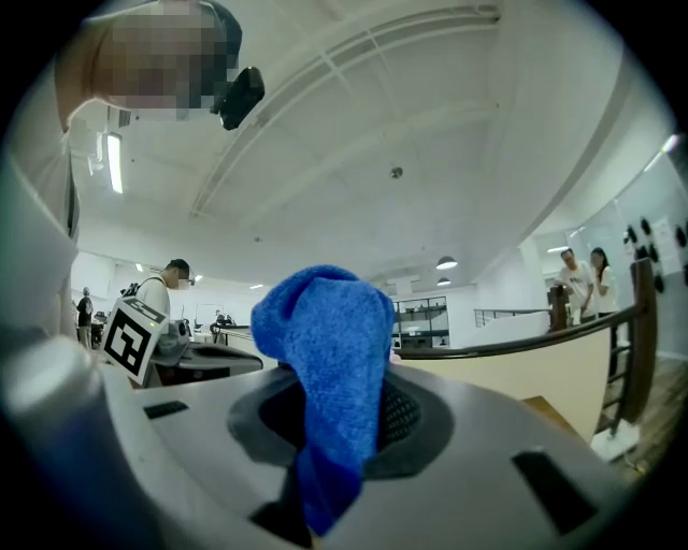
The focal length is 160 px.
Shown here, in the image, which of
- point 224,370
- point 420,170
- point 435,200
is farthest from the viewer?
point 435,200

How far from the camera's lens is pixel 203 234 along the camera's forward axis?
283.9 centimetres

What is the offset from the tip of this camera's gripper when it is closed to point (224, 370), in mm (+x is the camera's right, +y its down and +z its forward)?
(-130, 54, 37)

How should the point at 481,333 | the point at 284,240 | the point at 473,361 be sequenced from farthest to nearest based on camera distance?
the point at 284,240 → the point at 481,333 → the point at 473,361

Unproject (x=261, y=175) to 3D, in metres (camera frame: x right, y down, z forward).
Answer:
(-1.410, -1.702, 2.320)

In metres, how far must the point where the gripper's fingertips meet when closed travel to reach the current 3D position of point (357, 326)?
0.042

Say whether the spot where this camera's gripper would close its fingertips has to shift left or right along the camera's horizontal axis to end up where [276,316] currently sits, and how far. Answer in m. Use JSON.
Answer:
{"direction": "left", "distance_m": 0.030}

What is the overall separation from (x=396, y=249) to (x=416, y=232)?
0.913 metres

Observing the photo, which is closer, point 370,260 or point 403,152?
point 403,152

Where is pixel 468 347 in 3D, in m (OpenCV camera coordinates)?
(0.643, 0.375, 0.688)

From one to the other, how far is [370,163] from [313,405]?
294.8 cm

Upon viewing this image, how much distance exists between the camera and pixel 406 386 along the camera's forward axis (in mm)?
65

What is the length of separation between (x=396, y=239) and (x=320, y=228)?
2.019 meters

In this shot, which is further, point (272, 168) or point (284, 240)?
point (284, 240)

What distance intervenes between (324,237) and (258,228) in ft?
5.550

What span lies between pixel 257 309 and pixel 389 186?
3.246 metres

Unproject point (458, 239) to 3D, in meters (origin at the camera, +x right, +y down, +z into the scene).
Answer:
(3.164, -1.029, 3.936)

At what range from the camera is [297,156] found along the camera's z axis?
2.110m

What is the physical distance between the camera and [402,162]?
2.244m

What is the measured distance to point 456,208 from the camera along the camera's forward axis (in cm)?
301.4

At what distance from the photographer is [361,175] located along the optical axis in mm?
2516

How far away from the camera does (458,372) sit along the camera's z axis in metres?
0.630

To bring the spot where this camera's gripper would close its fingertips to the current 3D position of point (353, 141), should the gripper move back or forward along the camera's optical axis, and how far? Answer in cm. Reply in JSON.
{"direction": "forward", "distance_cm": 184.4}

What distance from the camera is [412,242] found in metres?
4.308

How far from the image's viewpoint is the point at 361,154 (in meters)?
2.135

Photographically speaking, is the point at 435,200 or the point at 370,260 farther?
the point at 370,260

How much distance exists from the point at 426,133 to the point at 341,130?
3.988ft
